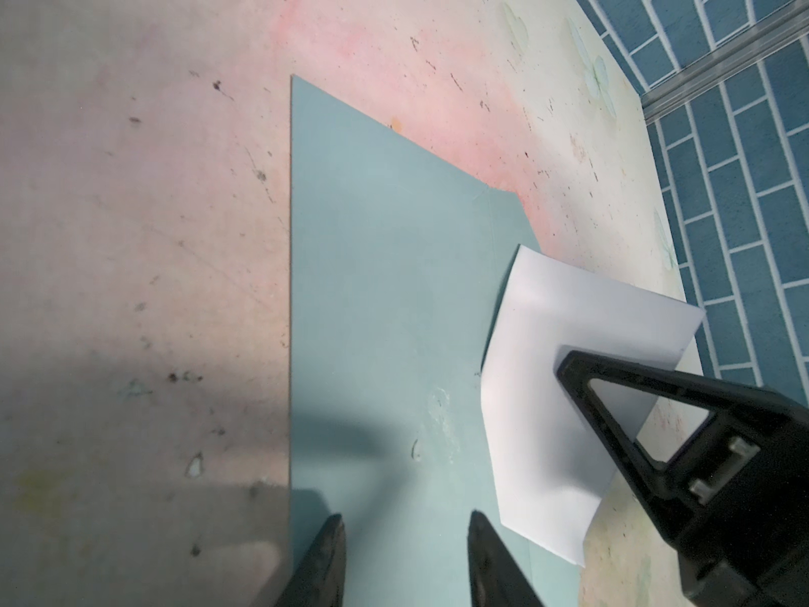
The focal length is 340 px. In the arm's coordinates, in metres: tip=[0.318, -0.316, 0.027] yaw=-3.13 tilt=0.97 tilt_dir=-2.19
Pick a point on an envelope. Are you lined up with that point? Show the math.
Envelope: at (383, 314)
Going straight down, the gripper lands at: (366, 518)
Offset right in the image ≈ 0.006 m
Offset up in the image ≈ 0.063 m
Image right, in the arm's axes = (cos(yaw), sin(yaw)) = (cos(-3.13), sin(-3.13)) = (-1.000, -0.012)
Image up, in the arm's axes = (-sin(yaw), cos(yaw)) = (0.012, -1.000)
Move = offset right × image right + offset up × image up = 0.006 × (-1.000, -0.012) + 0.063 × (0.012, -1.000) = (-0.005, -0.063) m
New position = tip + move = (0.318, -0.316) + (-0.005, -0.063) = (0.313, -0.379) m
Distance to move = √((-0.005)² + (-0.063)²) = 0.063 m
Lined up (within 0.02 m)? 0.063 ≥ 0.02, so no
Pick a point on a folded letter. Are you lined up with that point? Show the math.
Folded letter: at (541, 420)
Going straight down, the gripper lands at: (366, 518)
Offset right in the image ≈ 0.098 m
Offset up in the image ≈ 0.029 m
Image right, in the arm's axes = (cos(yaw), sin(yaw)) = (cos(-3.13), sin(-3.13)) = (-1.000, -0.012)
Image up, in the arm's axes = (-sin(yaw), cos(yaw)) = (0.012, -1.000)
Move = offset right × image right + offset up × image up = 0.098 × (-1.000, -0.012) + 0.029 × (0.012, -1.000) = (-0.098, -0.030) m
New position = tip + move = (0.318, -0.316) + (-0.098, -0.030) = (0.220, -0.346) m
Distance to move = √((-0.098)² + (-0.030)²) = 0.102 m
Lined up (within 0.02 m)? 0.102 ≥ 0.02, so no
